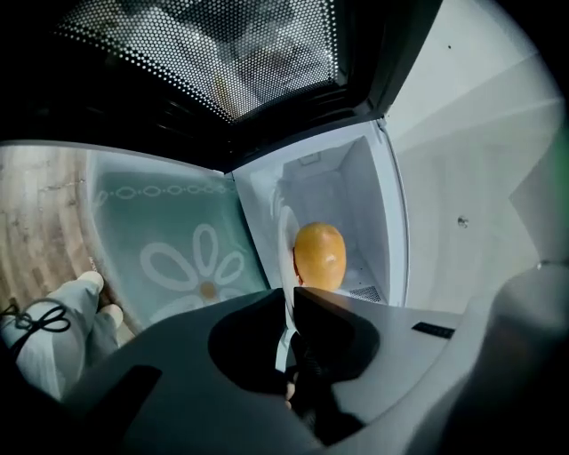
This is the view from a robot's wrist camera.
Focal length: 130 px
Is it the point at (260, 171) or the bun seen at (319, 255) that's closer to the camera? The bun seen at (319, 255).
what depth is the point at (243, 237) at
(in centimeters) 22.2 cm.
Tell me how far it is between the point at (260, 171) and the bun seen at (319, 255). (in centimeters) 15.0 cm.
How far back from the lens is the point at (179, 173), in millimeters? 127 mm.
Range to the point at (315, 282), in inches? 5.5 in.
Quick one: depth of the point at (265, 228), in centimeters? 21.1 cm.
